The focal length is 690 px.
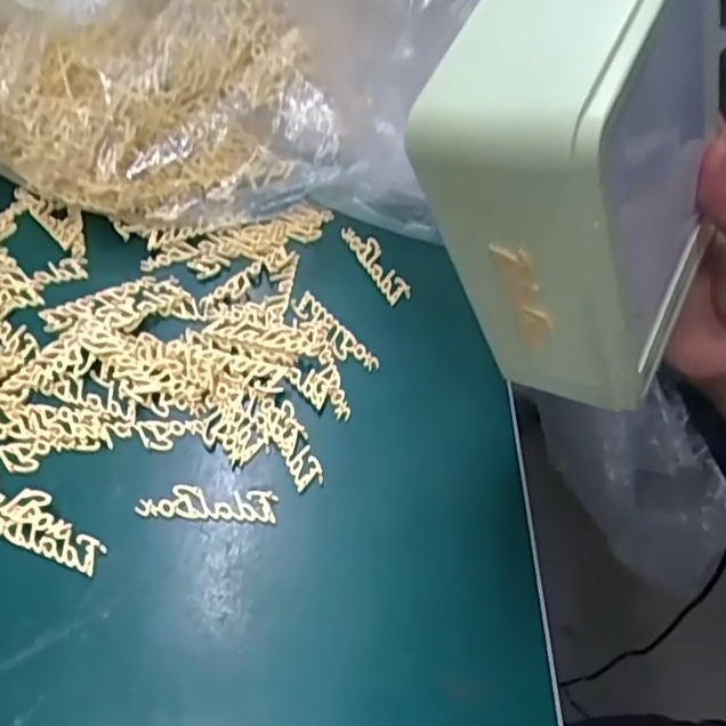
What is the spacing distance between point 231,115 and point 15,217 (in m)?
0.125

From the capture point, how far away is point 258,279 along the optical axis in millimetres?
356

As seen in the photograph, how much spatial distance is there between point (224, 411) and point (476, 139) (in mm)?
179

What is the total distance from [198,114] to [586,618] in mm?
860

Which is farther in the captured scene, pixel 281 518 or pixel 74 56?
pixel 74 56

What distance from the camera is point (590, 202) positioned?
0.594ft

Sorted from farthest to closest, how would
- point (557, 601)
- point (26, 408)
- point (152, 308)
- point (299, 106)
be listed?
point (557, 601), point (299, 106), point (152, 308), point (26, 408)

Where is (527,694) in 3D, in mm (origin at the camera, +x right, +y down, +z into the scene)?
(60, 121, 255)

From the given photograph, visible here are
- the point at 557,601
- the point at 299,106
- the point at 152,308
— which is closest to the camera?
the point at 152,308

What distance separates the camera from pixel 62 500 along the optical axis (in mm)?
277

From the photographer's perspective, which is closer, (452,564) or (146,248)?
(452,564)

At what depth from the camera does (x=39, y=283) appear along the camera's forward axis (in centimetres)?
34.1

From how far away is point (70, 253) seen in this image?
35.4cm

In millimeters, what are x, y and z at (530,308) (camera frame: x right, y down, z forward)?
(54, -17, 224)

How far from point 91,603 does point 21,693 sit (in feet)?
0.117

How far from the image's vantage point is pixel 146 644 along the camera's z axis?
0.254m

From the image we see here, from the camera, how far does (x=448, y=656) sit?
0.260 m

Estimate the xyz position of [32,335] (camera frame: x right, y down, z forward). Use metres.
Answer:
(-0.154, -0.013, 0.323)

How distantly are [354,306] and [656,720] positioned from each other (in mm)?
328

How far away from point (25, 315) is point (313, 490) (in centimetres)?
16.4

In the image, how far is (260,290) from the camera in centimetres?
35.5

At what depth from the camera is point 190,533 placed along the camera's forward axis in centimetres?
27.6

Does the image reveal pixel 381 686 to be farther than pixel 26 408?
No
